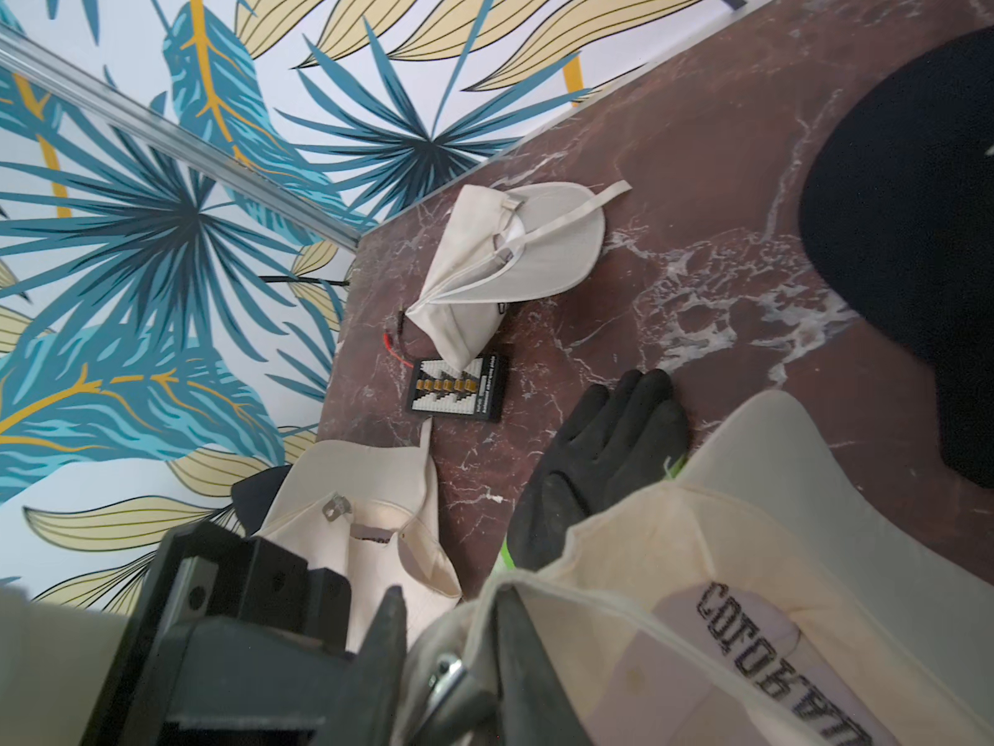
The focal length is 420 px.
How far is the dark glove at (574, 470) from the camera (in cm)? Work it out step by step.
Physical size ≈ 17.0 cm
Edge pixels: (510, 520), (675, 394)
Apparent size = √((675 − 510)² + (520 − 394)²) = 208 px
Depth = focal length × physical size ÷ apparent size = 420 × 17.0 ÷ 208 = 34.3 cm
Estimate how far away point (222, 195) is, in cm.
72.1
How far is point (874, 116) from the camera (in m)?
0.253
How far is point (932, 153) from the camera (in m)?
0.230
